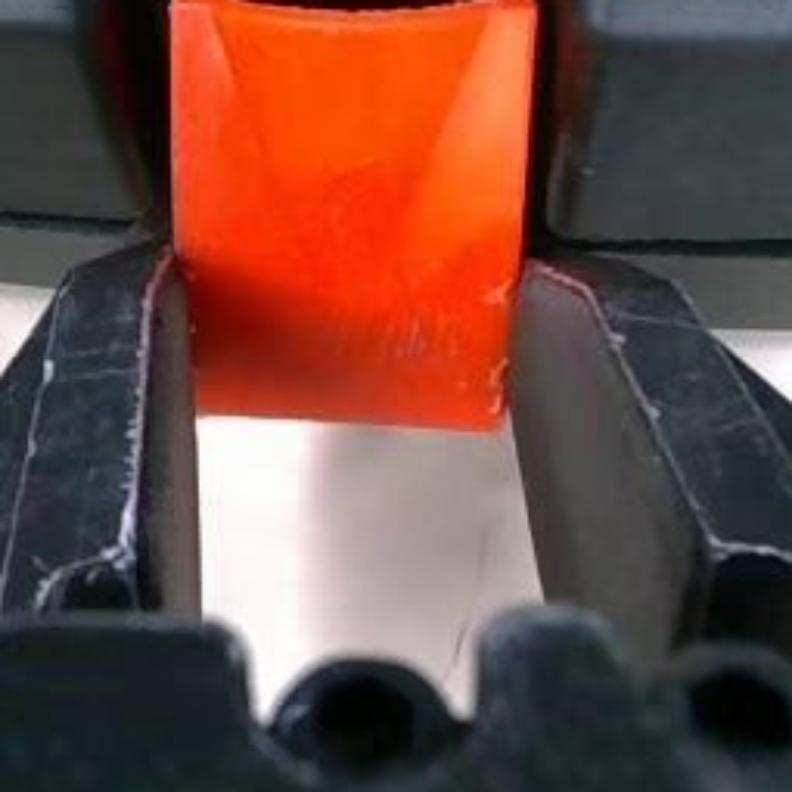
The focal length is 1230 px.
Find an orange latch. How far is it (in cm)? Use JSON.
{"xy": [346, 141], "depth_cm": 9.8}
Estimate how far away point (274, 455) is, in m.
0.124
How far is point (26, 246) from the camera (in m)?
0.120
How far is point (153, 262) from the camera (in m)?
0.098
